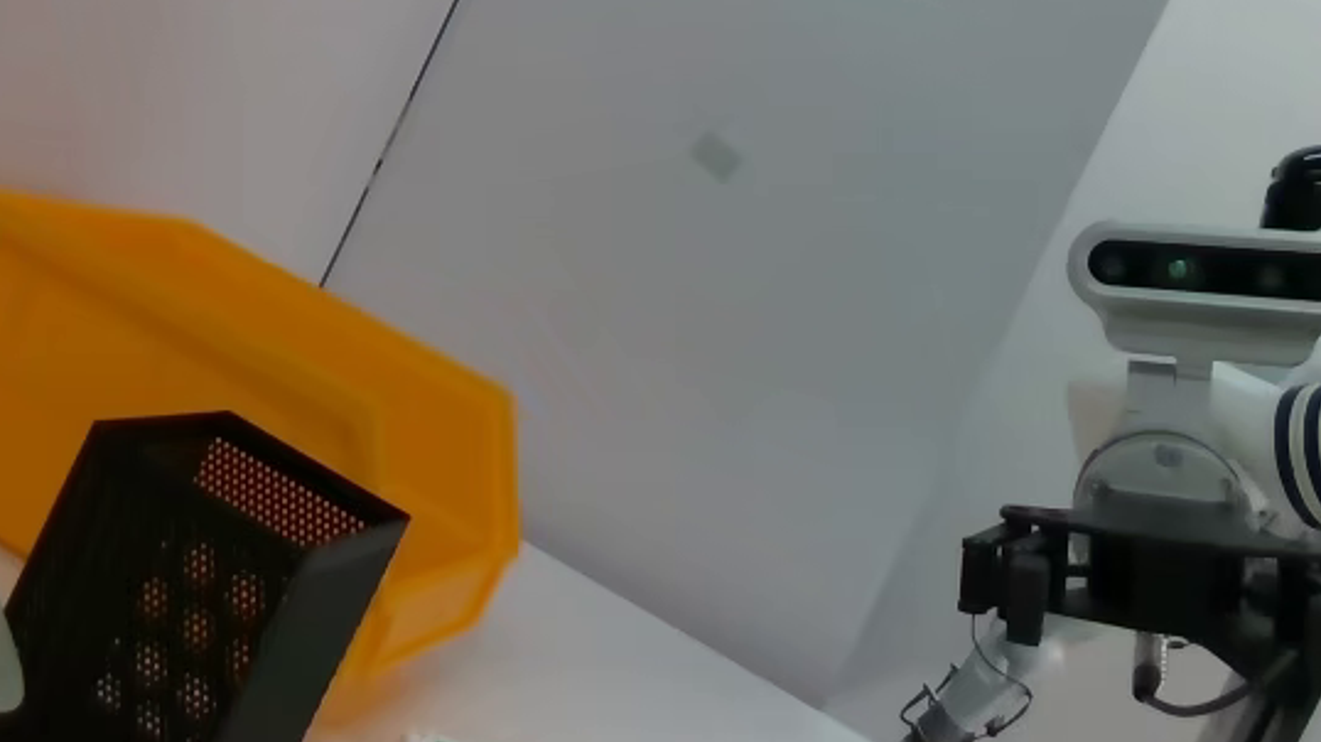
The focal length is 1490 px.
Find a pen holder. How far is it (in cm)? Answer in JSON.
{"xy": [187, 605], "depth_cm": 39.4}
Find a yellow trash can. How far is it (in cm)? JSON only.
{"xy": [99, 310], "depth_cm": 55.7}
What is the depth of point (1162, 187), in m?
2.617
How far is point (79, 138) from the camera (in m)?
0.694
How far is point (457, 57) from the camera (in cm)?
98.6
